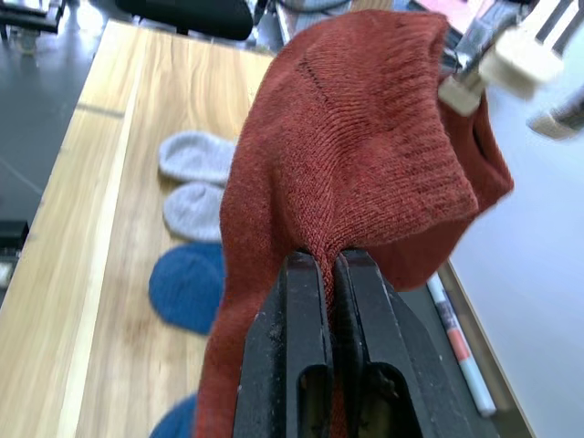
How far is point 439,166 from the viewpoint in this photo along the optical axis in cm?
9.3

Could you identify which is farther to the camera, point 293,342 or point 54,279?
point 54,279

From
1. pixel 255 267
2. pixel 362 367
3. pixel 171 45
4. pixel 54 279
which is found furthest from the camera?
pixel 171 45

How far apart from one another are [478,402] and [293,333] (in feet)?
4.052

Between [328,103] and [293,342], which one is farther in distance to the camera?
[328,103]

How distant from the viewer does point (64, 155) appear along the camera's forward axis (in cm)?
32.5

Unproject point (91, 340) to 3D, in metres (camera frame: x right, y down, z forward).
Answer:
(-0.131, 0.081, 0.227)

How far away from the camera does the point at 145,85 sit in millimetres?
445

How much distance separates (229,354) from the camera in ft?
0.377

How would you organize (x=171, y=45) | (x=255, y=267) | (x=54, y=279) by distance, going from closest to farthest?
(x=255, y=267), (x=54, y=279), (x=171, y=45)

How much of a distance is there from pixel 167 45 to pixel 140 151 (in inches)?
10.24

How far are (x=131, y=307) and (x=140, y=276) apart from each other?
0.083 feet

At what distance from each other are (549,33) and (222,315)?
137 mm

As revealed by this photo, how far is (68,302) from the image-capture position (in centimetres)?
23.8

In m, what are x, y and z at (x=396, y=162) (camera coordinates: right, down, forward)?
(0.028, -0.014, 0.097)

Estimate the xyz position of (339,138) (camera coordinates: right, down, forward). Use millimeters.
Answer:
(13, -22, 102)

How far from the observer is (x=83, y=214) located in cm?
28.9

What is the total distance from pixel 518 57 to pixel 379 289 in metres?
0.088

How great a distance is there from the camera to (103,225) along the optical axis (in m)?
0.287

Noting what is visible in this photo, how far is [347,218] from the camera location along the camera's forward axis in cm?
9.4

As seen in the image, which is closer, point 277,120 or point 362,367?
point 362,367

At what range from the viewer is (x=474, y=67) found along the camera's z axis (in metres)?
0.125

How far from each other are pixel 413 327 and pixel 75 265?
0.264 m
